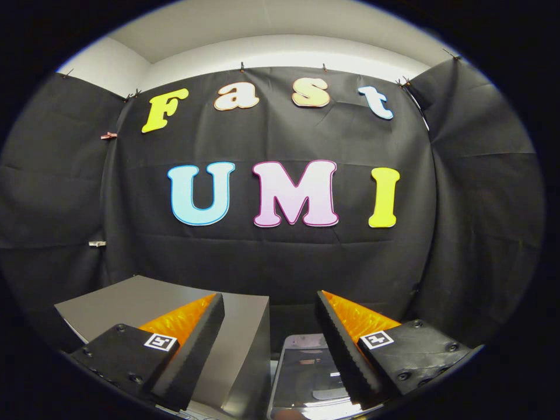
Q: Where along the depth axis is the surface at <227, 154>, counting from the camera (inches)?
A: It's 30.3 inches away.
Q: Measure the surface at <237, 185> to the surface at <227, 154>, straight line. (Unit: inches)
A: About 6.6 inches.
Q: I want to know how far the surface at <378, 101> is from the camera. (Unit: inches)
A: Close to 29.7 inches.
Q: Determine whether the surface at <237, 185> is located at a distance greater than 44 inches from the camera. True or false?
A: false
Q: Say how far the surface at <378, 101> is from the surface at <365, 300>. (Unit: inches)
A: Roughly 44.2 inches in a straight line.
Q: Estimate how far from the lens the surface at <352, 140> is. (Unit: inches)
A: That's 29.2 inches.
Q: how far away is the surface at <352, 140> from the surface at <272, 211>
(Unit: inches)
A: The distance is about 19.6 inches.
